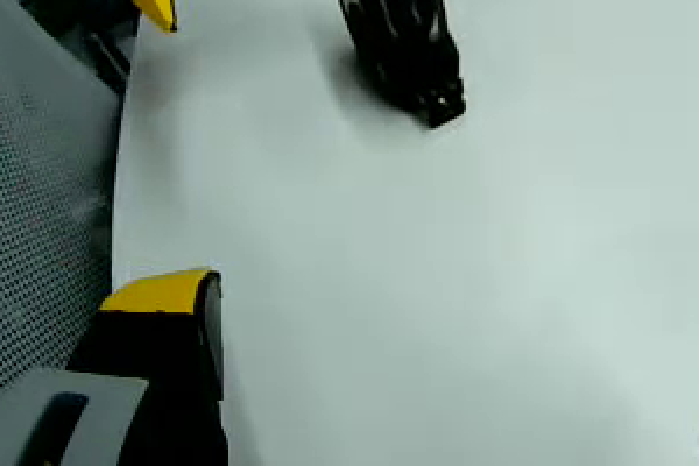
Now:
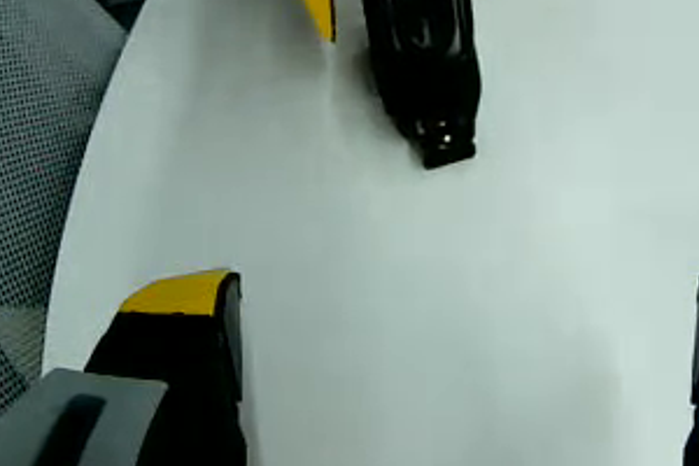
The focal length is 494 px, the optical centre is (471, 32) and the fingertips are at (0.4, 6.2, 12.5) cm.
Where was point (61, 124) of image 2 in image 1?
[77, 187]
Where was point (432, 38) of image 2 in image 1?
[421, 17]
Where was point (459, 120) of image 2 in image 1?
[449, 86]
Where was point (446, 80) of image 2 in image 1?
[433, 52]
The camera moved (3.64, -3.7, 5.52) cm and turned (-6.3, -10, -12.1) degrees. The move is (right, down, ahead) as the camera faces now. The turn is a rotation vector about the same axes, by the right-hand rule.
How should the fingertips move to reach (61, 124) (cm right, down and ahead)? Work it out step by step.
In image 1: (77, 187)
Lens distortion: too large to triangulate
Estimated depth ~ 21.8 cm
Right of the camera ~ -24.7 cm
Down from the camera ~ 5.6 cm
Offset = (right, down, depth) - fingertips = (-24.7, 5.6, 21.8) - (0.4, 6.2, 12.5) = (-25.1, -0.6, 9.3) cm
Between the fingers? no
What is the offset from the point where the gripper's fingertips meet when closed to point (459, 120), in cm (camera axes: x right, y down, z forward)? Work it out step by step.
In image 1: (449, 86)
Lens distortion: small
Without the rotation = (449, 86) rotated by (6.3, 10, 12.1) degrees = (530, 35)
Disparity in y = 35 - 120 = -85 px
Pixels from centre = 35 - 32 = 3 px
Depth = (focal length * move down - pixels from centre * move ahead) / disparity = (494 * (-3.7) - 3 * 5.52) / (-85) = (-1827.8 - 16.56) / (-85) = -1844.36 / (-85) = 21.7 cm
Right of the camera = (x - centre x) * depth / focal length = (459 - 471) * 21.7 / 494 = -0.5 cm
Down from the camera = (y - centre y) * depth / focal length = (120 - 32) * 21.7 / 494 = 3.9 cm
Offset = (right, down, depth) - fingertips = (-0.5, 3.9, 21.7) - (0.4, 6.2, 12.5) = (-0.9, -2.3, 9.2) cm
Between the fingers? no
